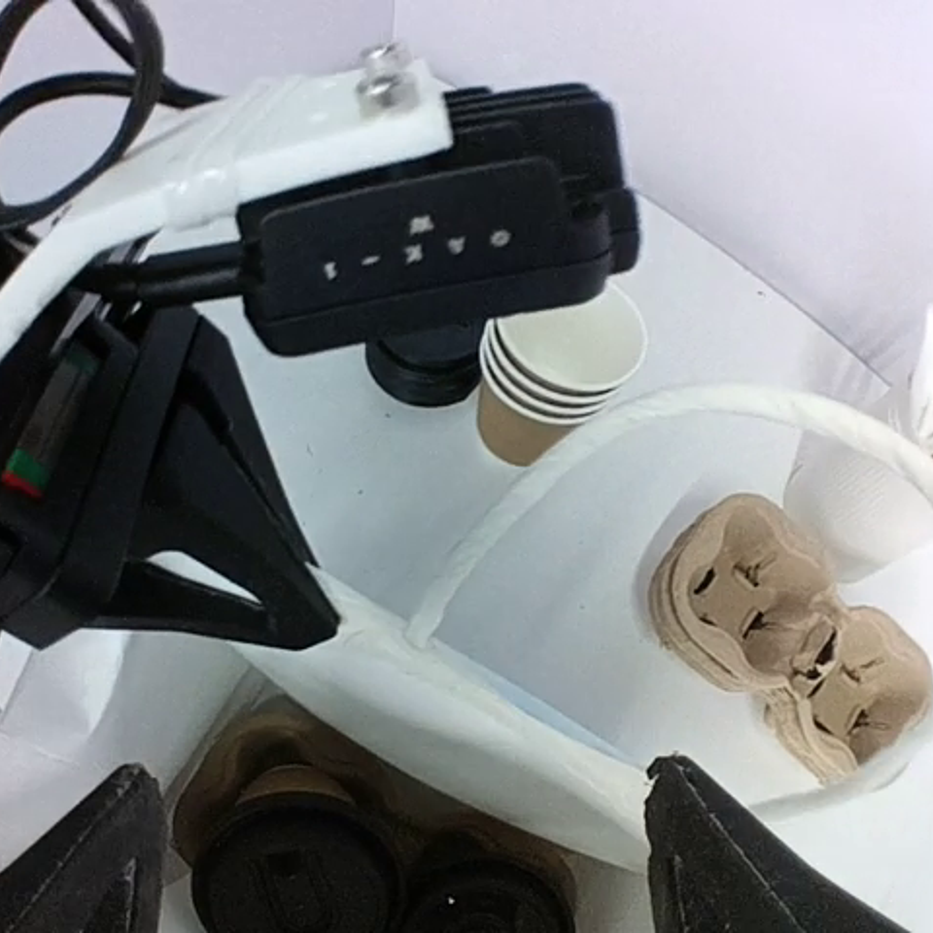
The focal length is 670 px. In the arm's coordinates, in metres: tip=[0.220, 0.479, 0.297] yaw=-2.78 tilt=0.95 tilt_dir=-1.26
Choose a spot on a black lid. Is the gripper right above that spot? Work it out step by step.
Black lid: pixel (298, 863)
Where the gripper would land: (370, 798)
Error right in the picture ≈ -0.031 m
Error up in the picture ≈ -0.028 m
Picture right, in the arm's axes = (cos(yaw), sin(yaw)) = (cos(-2.78), sin(-2.78)) = (-0.935, -0.354)
Picture up, in the arm's axes = (-sin(yaw), cos(yaw)) = (0.354, -0.935)
Move = error right × picture right + error up × picture up = -0.031 × (-0.935, -0.354) + (-0.028) × (0.354, -0.935) = (0.019, 0.037) m
Target = tip + move = (0.220, 0.479) + (0.019, 0.037) = (0.239, 0.516) m
Length of the move = √(0.019² + 0.037²) = 0.042 m
Lined up (within 0.02 m)? 0.042 ≥ 0.02, so no
